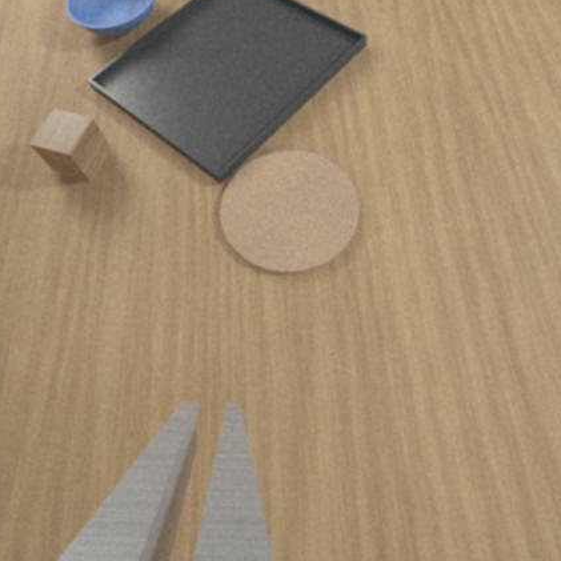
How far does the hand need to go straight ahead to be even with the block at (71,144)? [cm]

About 20.3 cm

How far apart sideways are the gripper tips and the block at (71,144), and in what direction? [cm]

12.5 cm to the left

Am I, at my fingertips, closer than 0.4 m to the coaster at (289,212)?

Yes

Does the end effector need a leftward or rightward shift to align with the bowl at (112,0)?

Left

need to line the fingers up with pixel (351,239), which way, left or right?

Right

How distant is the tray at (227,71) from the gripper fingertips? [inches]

About 12.4 in

